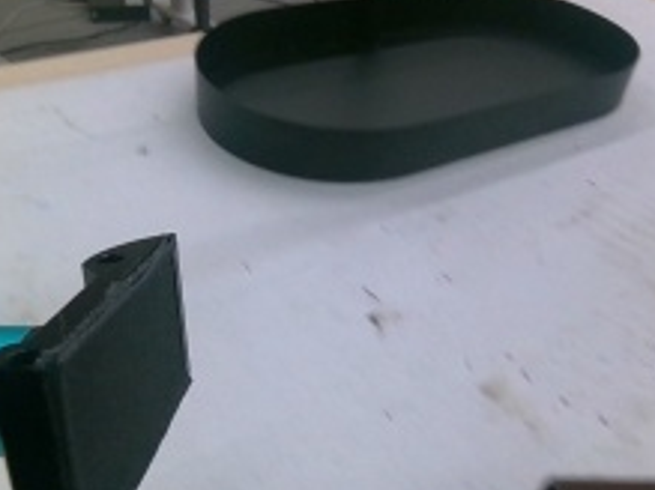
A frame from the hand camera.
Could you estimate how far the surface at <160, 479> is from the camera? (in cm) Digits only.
19.1
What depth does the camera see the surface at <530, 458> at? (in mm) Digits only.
204
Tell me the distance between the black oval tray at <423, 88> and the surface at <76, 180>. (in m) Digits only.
0.215
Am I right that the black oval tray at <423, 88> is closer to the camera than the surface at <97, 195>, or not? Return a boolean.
False
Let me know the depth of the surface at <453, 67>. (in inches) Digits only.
17.2
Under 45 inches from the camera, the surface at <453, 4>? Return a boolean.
True
